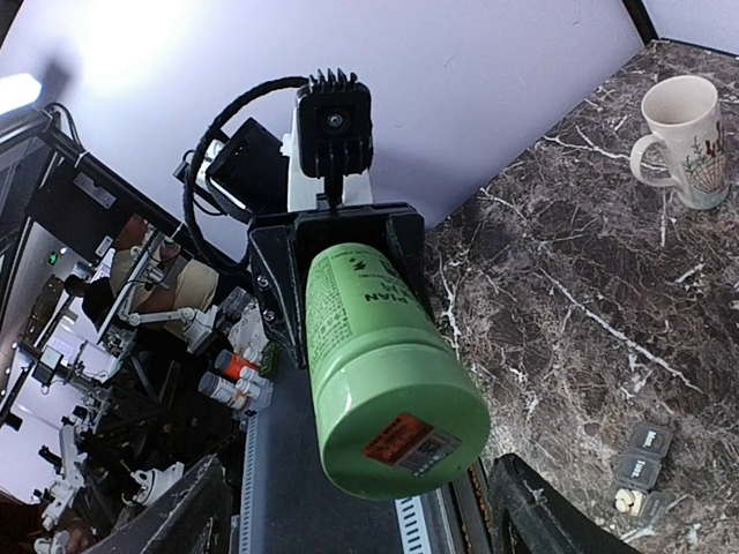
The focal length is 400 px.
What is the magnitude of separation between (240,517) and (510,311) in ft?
2.023

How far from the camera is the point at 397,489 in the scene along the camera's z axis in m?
0.109

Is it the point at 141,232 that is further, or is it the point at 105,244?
the point at 141,232

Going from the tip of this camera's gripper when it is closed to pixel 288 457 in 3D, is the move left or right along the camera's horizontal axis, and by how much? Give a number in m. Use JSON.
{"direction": "left", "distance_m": 0.127}

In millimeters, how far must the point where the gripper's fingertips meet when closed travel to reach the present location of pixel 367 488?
16

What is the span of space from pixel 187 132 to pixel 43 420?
348.4 cm

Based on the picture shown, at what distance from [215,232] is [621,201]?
72.0 centimetres

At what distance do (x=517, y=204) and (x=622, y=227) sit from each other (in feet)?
0.669

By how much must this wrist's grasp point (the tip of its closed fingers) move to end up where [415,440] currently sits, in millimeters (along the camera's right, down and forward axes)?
(15, -8, 7)

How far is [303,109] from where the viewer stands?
0.563 ft

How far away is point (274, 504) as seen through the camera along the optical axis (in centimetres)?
60.5

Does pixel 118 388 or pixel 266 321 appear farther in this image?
pixel 118 388

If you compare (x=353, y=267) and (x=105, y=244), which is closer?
(x=353, y=267)

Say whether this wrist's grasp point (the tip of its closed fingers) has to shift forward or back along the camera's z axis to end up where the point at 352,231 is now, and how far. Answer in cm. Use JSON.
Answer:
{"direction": "forward", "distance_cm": 12.2}

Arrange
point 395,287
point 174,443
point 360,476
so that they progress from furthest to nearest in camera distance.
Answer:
point 174,443, point 395,287, point 360,476

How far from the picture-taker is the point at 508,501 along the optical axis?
3.24 inches

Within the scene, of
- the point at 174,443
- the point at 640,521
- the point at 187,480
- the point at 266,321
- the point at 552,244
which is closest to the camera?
the point at 187,480

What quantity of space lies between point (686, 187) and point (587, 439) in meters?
0.304

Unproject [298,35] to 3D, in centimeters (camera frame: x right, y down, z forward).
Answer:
(-10.0, -40.7, 57.5)

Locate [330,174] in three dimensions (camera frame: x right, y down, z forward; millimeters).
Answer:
(-14, -53, 199)

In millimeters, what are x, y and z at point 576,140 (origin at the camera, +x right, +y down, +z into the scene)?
(376, -236, 582)

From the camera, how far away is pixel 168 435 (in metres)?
2.813

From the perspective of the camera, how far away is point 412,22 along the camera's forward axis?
57.8 cm

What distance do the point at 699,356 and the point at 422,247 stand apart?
32.4 cm

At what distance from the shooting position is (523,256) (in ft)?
1.774

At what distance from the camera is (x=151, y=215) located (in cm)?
71.3

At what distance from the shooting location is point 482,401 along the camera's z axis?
0.100 m
